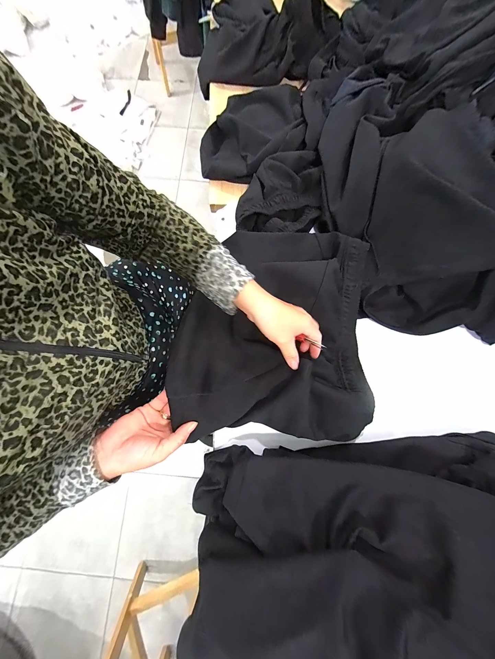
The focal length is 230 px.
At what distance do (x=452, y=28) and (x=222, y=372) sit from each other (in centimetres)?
75.9

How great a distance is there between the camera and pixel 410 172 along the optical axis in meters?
0.333

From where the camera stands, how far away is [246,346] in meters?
0.379

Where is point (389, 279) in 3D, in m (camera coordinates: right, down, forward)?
(0.241, -0.085, 0.389)

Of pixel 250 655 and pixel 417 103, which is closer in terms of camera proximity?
pixel 250 655

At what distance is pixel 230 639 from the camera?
23.9 cm

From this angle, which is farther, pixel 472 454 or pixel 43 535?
pixel 43 535

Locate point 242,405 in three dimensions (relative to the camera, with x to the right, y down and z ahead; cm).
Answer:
(-0.7, 11.5, 35.0)

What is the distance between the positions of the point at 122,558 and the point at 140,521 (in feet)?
0.559

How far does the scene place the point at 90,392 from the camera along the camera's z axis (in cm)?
23.8

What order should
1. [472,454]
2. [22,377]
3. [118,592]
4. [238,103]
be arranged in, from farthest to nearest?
1. [118,592]
2. [238,103]
3. [472,454]
4. [22,377]

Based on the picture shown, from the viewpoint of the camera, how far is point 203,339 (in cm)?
37.1

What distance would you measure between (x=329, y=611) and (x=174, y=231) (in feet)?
1.456

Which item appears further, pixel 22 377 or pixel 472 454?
pixel 472 454

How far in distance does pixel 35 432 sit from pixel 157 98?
2069 millimetres

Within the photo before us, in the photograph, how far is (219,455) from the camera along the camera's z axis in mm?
364

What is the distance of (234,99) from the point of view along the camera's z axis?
51.2cm

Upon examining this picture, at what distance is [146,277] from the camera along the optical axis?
488 mm

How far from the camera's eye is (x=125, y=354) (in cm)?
26.9

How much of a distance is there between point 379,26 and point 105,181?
0.772 meters

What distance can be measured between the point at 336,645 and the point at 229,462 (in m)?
0.202

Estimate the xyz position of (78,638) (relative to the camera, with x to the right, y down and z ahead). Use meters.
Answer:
(-0.670, 1.225, 0.911)

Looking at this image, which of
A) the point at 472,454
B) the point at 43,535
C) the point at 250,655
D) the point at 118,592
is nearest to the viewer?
the point at 250,655
